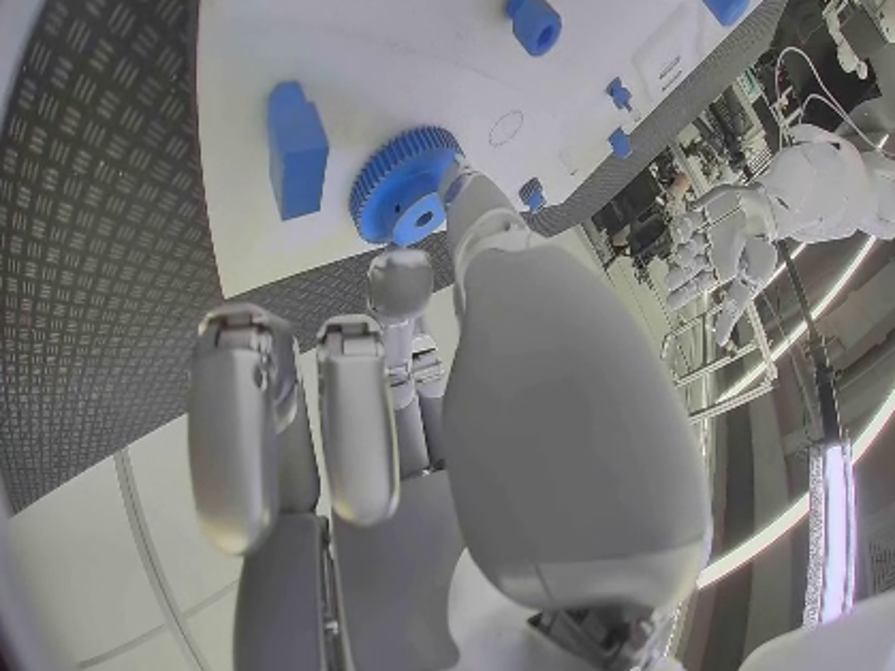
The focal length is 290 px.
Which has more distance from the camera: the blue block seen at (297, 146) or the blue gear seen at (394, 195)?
blue gear
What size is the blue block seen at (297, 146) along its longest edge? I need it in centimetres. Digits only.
2.8
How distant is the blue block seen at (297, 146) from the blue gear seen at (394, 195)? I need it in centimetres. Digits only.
5.9
